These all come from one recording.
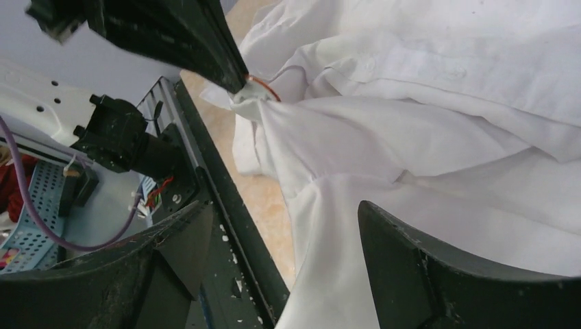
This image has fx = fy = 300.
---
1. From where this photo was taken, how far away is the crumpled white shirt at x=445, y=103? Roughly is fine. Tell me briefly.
About 211 mm.
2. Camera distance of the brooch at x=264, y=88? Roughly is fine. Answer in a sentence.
I'd estimate 194 mm.
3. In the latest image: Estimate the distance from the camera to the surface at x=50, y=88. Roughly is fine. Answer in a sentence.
I'd estimate 350 mm.
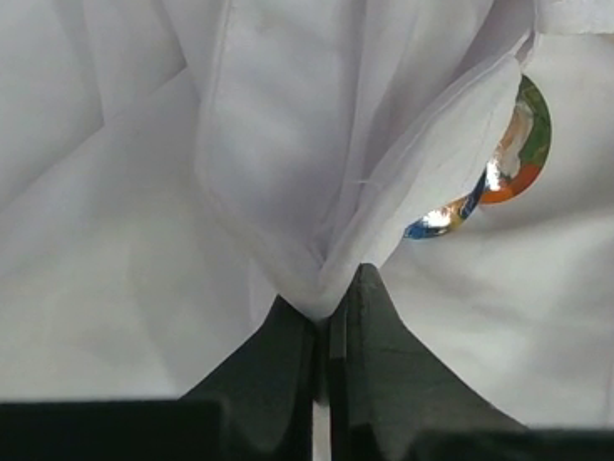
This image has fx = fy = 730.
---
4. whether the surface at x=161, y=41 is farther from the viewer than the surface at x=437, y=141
Yep.
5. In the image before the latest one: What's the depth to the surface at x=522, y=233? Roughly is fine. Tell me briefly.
Depth: 195 mm.
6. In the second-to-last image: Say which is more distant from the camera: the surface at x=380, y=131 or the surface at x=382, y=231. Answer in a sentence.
I'd go with the surface at x=380, y=131.
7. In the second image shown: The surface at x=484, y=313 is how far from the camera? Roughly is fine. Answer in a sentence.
It's about 208 mm away.
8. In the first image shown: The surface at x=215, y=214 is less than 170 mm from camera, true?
Nope.
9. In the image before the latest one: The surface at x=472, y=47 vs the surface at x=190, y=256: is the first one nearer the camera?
Nope.
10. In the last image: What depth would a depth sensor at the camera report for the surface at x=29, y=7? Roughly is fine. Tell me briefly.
Close to 188 mm.
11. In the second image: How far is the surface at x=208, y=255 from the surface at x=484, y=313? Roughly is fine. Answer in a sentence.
I get 81 mm.
